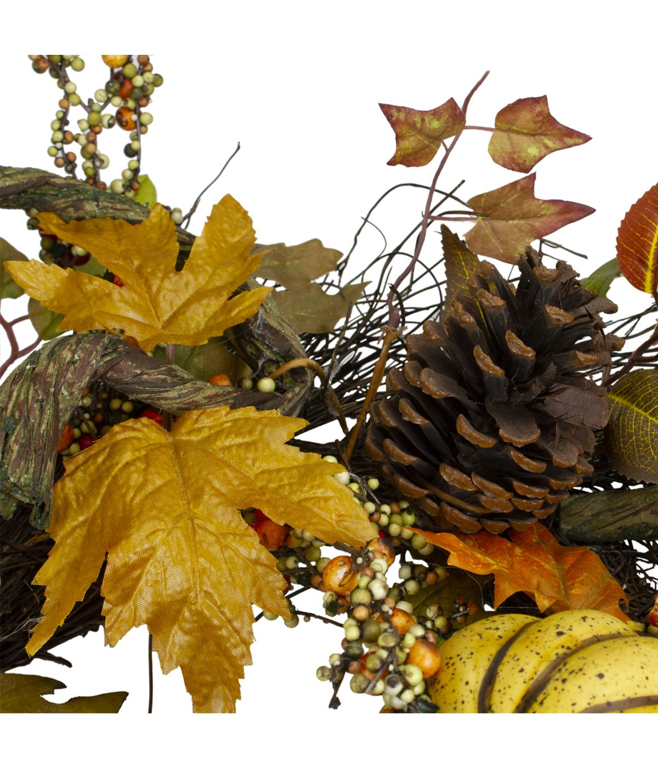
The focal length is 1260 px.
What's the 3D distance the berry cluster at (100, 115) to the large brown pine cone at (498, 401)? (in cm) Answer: Close to 14.5 cm.
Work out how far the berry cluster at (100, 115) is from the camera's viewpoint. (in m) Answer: About 0.365 m from the camera.
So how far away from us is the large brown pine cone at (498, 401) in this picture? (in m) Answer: I'd say 0.317 m.
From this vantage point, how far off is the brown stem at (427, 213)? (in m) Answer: Looks like 0.353 m.
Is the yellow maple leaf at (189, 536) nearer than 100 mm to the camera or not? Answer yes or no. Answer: No.
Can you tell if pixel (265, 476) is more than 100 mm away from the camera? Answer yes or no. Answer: Yes.
